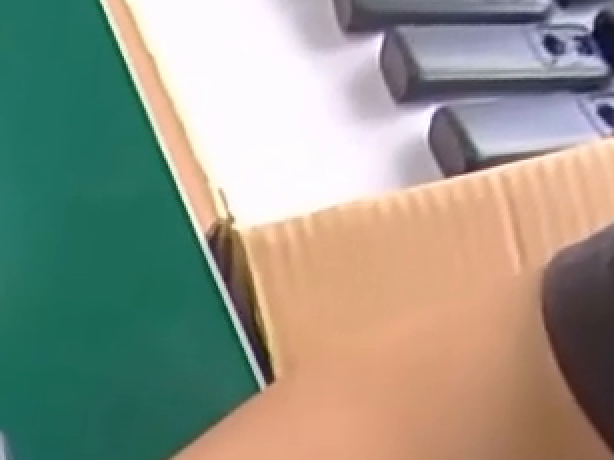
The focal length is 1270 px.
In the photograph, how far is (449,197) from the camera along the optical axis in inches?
20.26

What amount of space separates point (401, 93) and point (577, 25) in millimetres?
100

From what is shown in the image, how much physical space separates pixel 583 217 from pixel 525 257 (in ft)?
0.09

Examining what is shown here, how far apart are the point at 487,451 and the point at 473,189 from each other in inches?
7.11

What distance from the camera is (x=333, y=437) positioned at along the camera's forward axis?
1.128 ft

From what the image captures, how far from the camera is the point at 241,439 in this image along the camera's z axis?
1.165 ft

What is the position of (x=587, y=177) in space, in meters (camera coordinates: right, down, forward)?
(0.109, -0.021, 0.525)

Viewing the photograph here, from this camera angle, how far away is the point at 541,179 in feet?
1.71

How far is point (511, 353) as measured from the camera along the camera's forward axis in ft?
1.18

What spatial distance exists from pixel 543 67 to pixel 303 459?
332 mm

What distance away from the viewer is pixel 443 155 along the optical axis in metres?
0.59

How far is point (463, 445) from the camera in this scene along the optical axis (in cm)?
35.2

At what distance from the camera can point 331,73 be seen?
0.64 metres

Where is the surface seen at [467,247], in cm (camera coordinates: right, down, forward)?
(6.1, 0.7, 51.2)

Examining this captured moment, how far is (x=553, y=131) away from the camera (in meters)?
0.60

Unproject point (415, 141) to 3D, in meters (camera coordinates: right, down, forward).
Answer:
(0.049, -0.041, 0.605)
